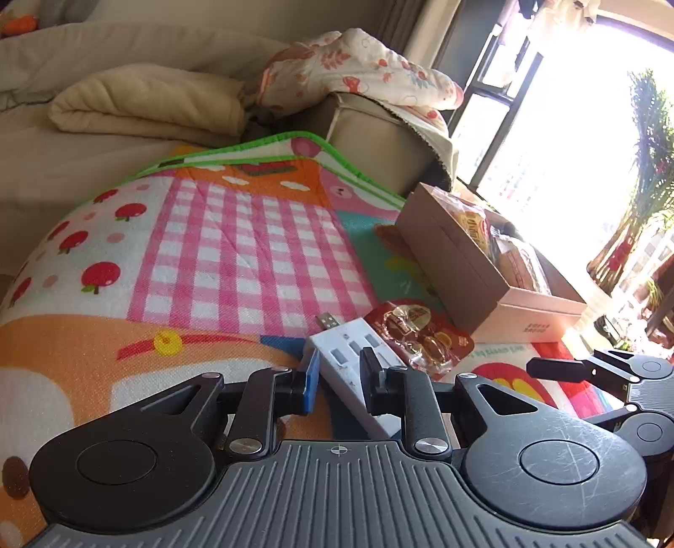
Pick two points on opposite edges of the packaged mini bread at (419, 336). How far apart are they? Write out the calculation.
Physical size ≈ 7.3 cm
Edge pixels: (379, 305), (456, 364)
Size in pixels = √((456 − 379)² + (364 − 305)²) = 97 px
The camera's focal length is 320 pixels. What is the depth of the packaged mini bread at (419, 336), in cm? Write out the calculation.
Distance = focal length × physical size / size in pixels = 320 × 7.3 / 97 = 24.1 cm
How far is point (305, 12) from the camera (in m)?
0.870
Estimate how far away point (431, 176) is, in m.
0.512
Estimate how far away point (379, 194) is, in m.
0.472
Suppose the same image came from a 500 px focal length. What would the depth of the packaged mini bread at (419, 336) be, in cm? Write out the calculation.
Distance = focal length × physical size / size in pixels = 500 × 7.3 / 97 = 37.6 cm
